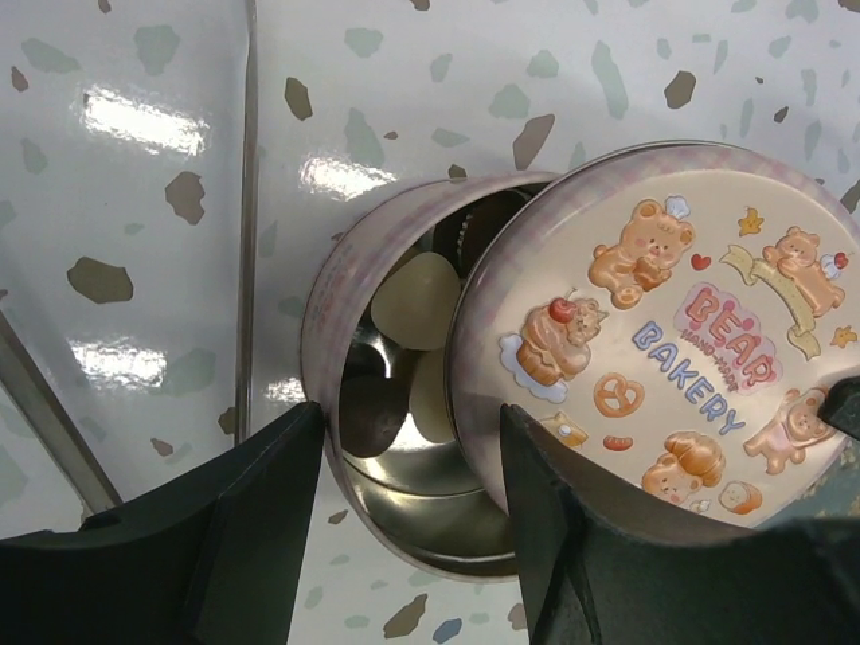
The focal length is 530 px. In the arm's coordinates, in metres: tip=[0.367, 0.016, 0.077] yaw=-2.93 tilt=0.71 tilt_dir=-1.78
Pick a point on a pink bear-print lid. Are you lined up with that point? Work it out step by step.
Pink bear-print lid: pixel (672, 336)
Going straight down, the gripper lands at: (377, 375)
Gap right in the picture: about 0.072 m
Gap up in the picture: about 0.021 m
Picture right, in the arm's axes = (cos(yaw), sin(yaw)) = (cos(-2.93), sin(-2.93)) = (-0.978, -0.210)
Picture up, in the arm's axes = (-sin(yaw), cos(yaw)) = (0.210, -0.978)
Move = gap right * picture right + gap up * picture up = 0.072 * (-0.978, -0.210) + 0.021 * (0.210, -0.978) = (-0.066, -0.036) m
New position = tip + move = (0.367, 0.016) + (-0.066, -0.036) = (0.301, -0.020) m
Distance to move = sqrt((-0.066)^2 + (-0.036)^2) = 0.075 m
Lined up (within 0.02 m)? 0.075 >= 0.02, so no
